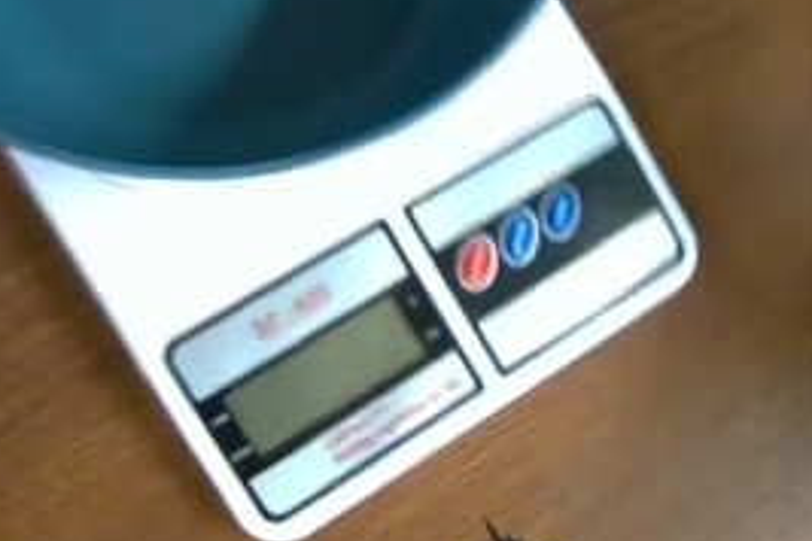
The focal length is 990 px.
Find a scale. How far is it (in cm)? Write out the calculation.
Location: (348, 296)
Edges: (136, 357), (602, 71)
Span in the image = √((602 - 136)² + (357 - 71)²) = 547 px
Actual span ≈ 15.2 cm
Depth = focal length × actual span / span in the image = 990 × 15.2 / 547 = 27.5 cm
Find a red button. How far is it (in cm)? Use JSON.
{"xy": [478, 259], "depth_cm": 27.9}
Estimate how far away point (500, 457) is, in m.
0.291
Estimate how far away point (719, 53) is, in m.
0.327
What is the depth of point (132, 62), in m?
0.243
